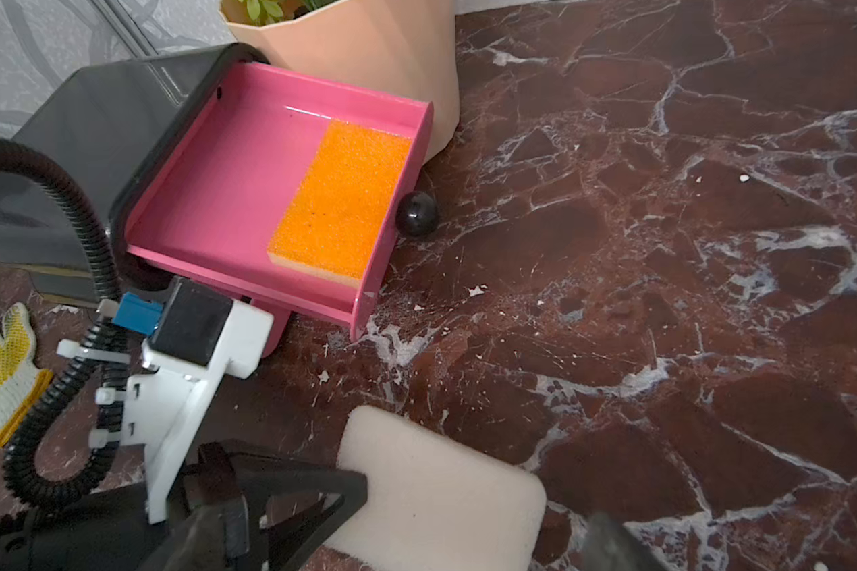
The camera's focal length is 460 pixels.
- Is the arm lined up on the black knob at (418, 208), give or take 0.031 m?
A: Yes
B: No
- A
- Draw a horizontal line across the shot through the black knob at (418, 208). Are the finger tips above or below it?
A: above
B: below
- B
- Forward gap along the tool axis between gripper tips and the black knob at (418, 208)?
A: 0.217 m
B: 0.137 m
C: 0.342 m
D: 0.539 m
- A
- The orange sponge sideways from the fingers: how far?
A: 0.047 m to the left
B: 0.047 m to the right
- A
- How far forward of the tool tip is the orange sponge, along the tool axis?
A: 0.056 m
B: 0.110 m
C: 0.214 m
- C
